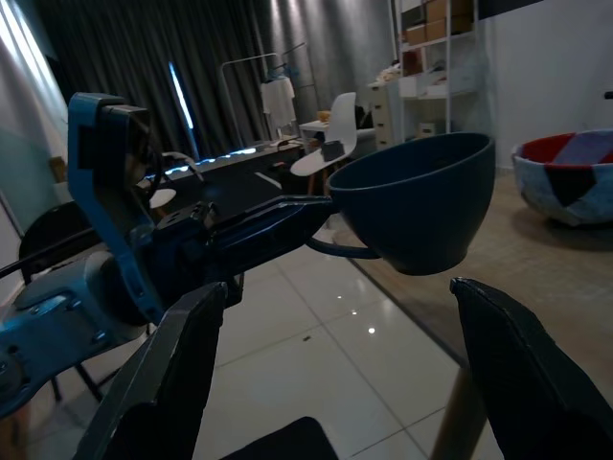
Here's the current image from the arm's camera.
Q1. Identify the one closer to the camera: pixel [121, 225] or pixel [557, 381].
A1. Pixel [557, 381]

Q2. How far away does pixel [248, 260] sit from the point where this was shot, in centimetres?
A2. 21.8 centimeters

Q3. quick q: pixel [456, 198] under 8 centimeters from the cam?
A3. No

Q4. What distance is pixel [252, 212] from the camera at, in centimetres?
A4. 22.3 centimeters

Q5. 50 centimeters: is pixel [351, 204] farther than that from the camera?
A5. No

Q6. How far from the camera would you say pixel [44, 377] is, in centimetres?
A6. 21.9 centimeters

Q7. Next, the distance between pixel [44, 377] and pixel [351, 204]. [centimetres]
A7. 20.0 centimeters

